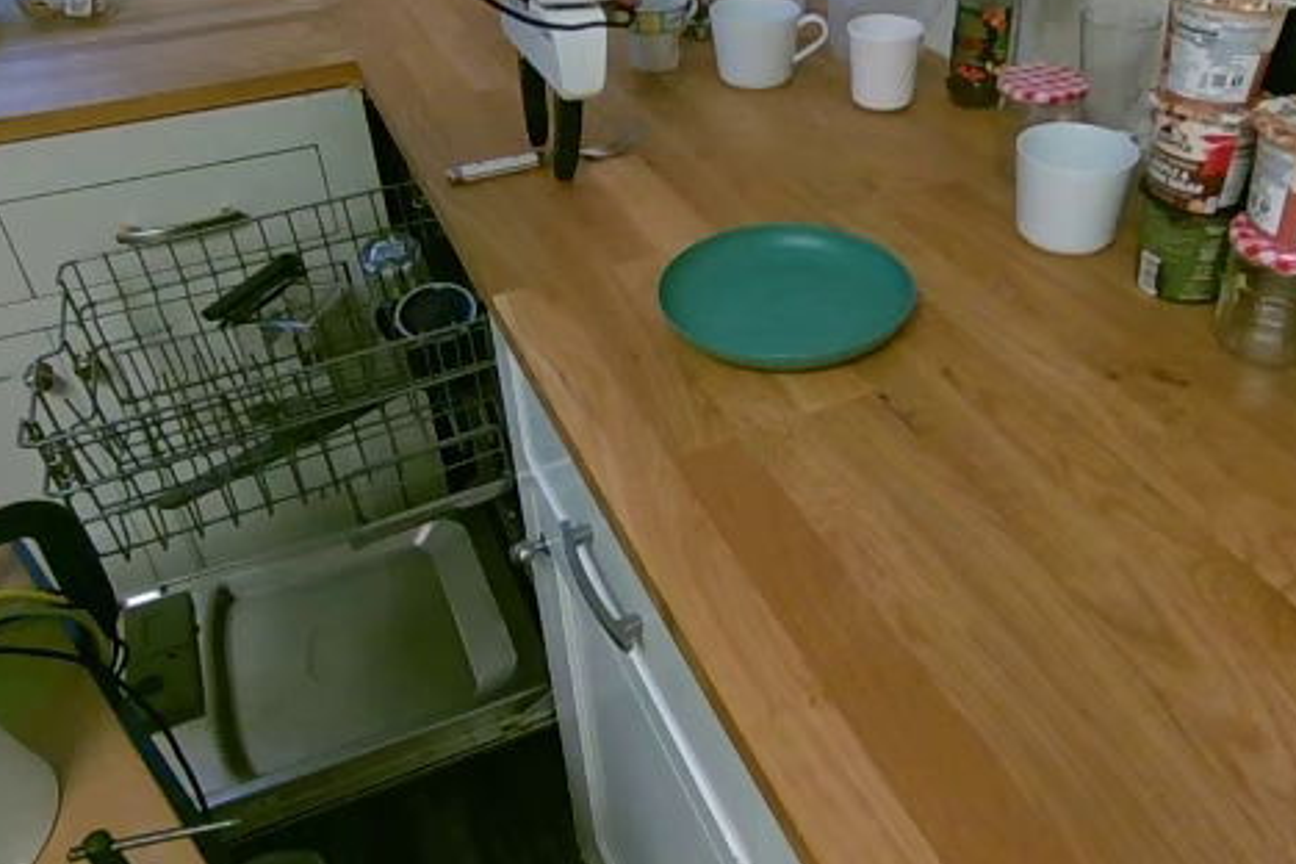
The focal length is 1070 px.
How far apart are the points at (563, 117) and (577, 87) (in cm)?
6.0
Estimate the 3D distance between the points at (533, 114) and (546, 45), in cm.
13.6
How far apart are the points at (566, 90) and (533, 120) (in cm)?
16.0
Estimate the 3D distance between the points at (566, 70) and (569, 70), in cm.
0.2
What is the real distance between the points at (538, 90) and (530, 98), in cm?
1.2
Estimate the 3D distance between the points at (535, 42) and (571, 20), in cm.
8.5
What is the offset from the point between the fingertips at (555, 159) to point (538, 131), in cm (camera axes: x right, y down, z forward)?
-2.1, -3.1, 2.1
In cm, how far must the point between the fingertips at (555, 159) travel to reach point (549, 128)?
4.3
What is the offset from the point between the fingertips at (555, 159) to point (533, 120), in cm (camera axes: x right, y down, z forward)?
-2.5, -4.0, 1.3
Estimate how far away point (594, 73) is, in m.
0.92
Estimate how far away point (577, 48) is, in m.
0.90
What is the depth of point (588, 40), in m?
0.90
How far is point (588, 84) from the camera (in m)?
0.92
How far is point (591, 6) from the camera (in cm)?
90.6
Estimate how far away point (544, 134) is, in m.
1.07
